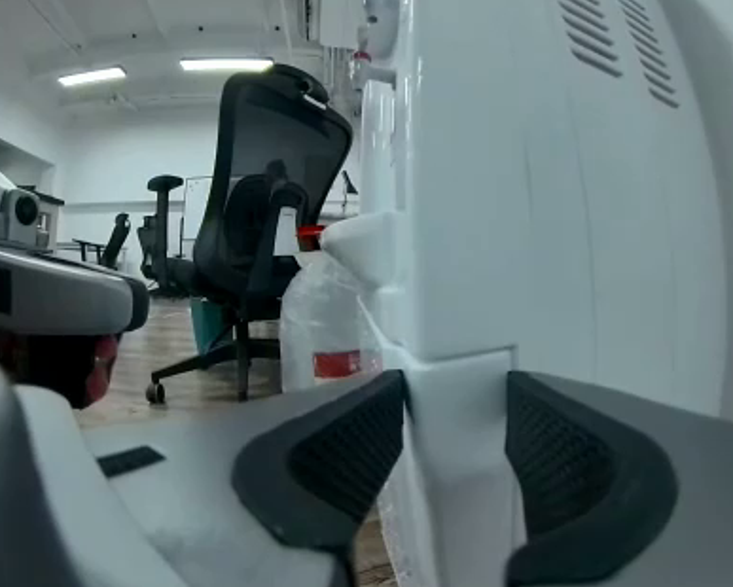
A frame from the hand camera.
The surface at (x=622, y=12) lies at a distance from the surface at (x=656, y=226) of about eighteen centimetres.
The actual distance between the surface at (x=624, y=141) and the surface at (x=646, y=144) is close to three centimetres.
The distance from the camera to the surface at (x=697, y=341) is twelve centimetres.
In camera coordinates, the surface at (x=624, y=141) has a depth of ten centimetres.
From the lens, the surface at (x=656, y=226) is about ten centimetres away.
